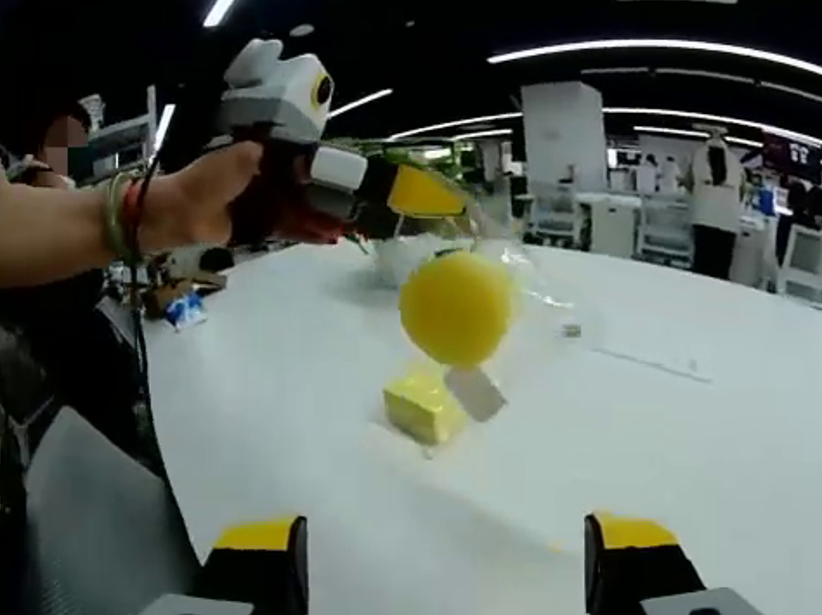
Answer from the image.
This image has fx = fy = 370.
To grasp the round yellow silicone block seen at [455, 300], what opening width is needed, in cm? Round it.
7
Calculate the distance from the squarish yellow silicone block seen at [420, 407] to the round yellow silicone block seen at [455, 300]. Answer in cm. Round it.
18
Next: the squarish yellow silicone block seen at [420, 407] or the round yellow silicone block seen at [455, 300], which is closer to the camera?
round yellow silicone block
